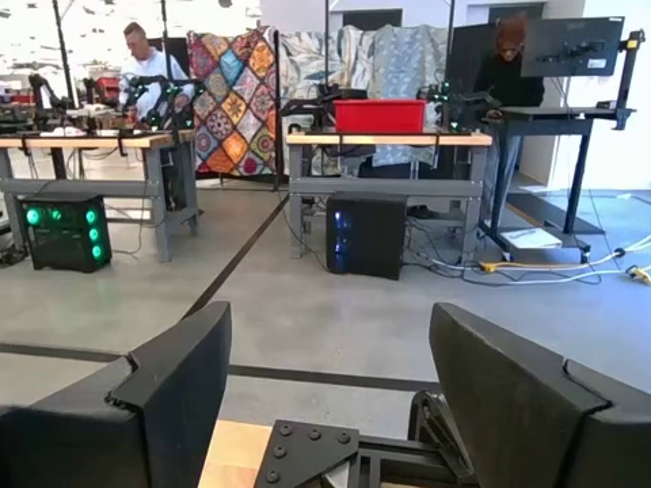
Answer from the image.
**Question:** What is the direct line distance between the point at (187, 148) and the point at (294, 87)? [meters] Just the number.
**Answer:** 2.08

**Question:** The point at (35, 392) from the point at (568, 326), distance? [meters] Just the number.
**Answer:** 2.43

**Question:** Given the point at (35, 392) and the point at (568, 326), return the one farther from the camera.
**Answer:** point at (568, 326)

